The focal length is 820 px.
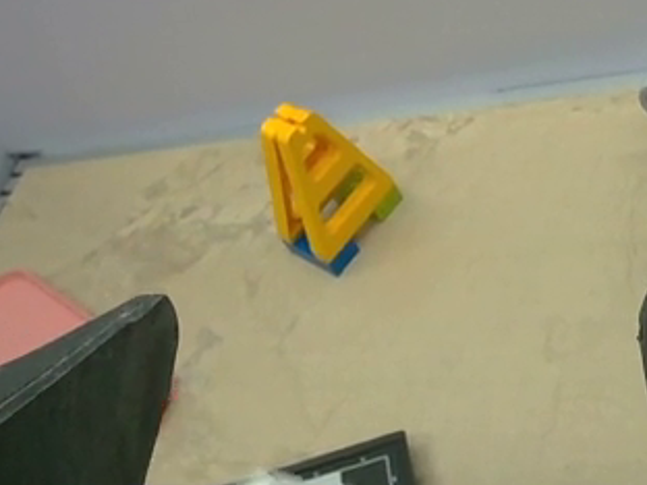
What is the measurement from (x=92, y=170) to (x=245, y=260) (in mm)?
289

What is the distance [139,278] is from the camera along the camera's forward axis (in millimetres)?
821

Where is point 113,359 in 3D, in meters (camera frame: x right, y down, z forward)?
(-0.031, 0.017, 0.125)

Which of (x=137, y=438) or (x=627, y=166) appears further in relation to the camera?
(x=627, y=166)

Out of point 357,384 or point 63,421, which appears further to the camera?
point 357,384

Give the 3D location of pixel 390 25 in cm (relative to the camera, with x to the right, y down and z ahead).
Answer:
(6.4, -20.5, 76.1)

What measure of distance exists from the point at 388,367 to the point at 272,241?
0.195m

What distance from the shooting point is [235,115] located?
910 millimetres

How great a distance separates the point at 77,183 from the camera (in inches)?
37.96

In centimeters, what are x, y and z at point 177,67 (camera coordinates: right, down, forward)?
(-15.2, -18.5, 87.5)

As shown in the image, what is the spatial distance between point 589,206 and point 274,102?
1.233 feet

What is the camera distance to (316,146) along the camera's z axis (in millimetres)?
665

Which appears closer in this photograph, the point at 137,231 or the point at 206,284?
the point at 206,284

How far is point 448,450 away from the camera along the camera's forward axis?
0.576 metres

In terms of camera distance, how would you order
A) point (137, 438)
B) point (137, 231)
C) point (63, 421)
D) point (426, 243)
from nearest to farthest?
point (63, 421) < point (137, 438) < point (426, 243) < point (137, 231)

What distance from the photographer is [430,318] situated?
649 millimetres

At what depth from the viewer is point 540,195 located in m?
0.676

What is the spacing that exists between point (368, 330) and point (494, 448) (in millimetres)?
152

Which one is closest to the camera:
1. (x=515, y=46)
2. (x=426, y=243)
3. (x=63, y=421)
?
(x=63, y=421)

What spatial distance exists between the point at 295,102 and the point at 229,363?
12.04 inches

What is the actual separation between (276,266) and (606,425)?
0.333 metres

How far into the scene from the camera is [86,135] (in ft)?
3.302

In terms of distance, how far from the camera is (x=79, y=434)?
0.373 ft
